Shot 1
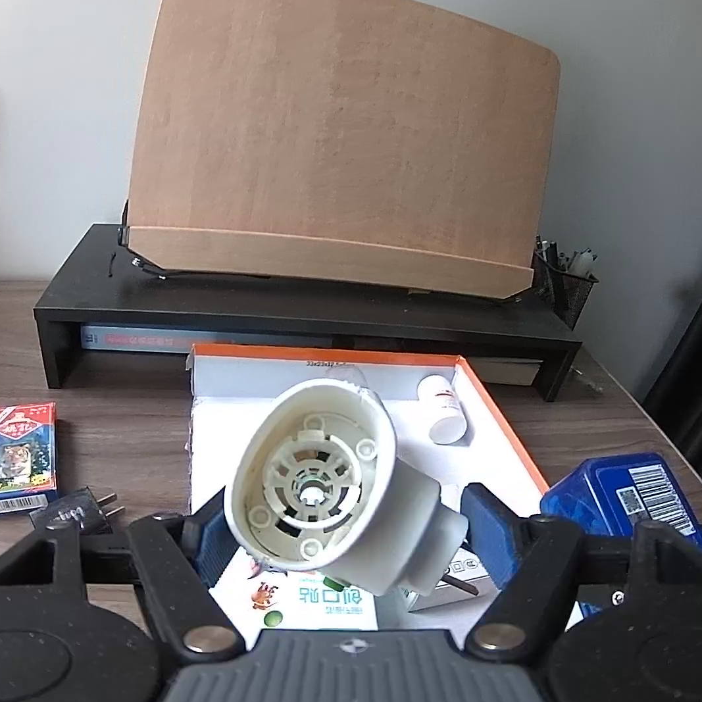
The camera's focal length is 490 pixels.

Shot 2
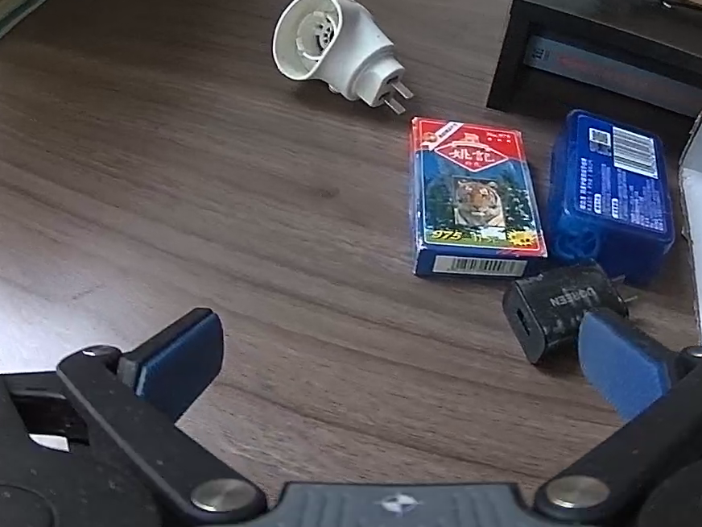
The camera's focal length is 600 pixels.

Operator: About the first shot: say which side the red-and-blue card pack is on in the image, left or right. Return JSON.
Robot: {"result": "left"}
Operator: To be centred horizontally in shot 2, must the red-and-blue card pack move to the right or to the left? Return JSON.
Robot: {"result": "left"}
